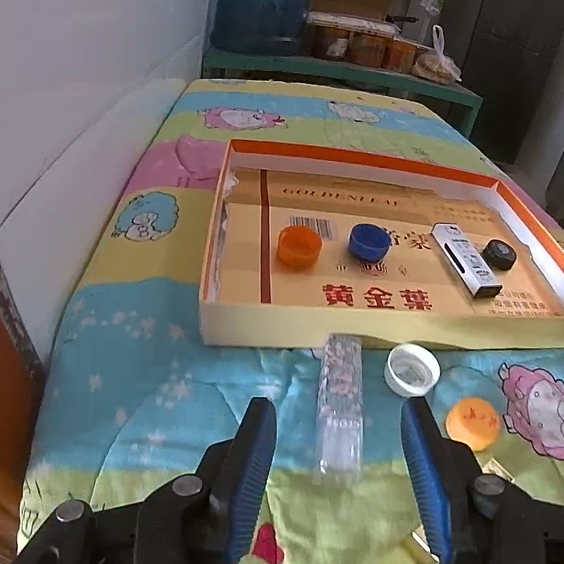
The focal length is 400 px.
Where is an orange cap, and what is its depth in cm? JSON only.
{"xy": [299, 246], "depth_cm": 27.3}
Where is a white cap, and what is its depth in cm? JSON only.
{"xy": [413, 368], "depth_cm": 22.3}
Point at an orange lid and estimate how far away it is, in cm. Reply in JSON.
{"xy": [473, 421], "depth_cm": 19.8}
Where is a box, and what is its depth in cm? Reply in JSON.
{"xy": [412, 331], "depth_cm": 22.9}
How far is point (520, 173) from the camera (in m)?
2.230
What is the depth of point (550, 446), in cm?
20.8
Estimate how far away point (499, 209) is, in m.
0.419
